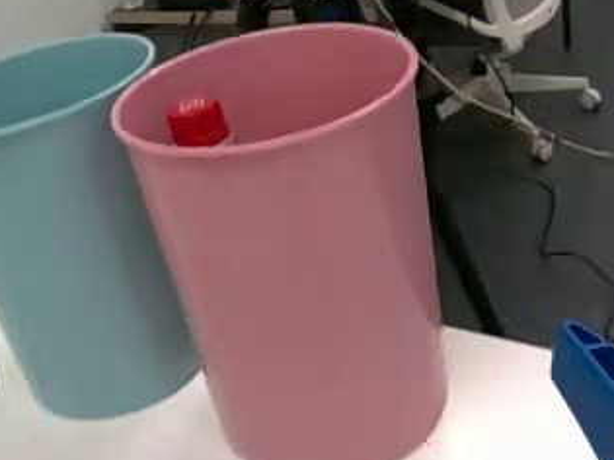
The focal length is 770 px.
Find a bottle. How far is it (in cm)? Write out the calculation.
Pixel: (193, 119)
Edges: (168, 121), (227, 121)
Apparent size = 227 - 168 = 59 px
Real size ≈ 3.1 cm
Distance = focal length × real size / apparent size = 770 × 3.1 / 59 = 40.5 cm
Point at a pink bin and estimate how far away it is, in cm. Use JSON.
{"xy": [308, 279], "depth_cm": 37.1}
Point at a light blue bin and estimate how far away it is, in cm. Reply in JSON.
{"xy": [32, 172], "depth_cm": 43.5}
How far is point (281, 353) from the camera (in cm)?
39.5
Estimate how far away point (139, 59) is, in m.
0.533
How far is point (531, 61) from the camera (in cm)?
299.0
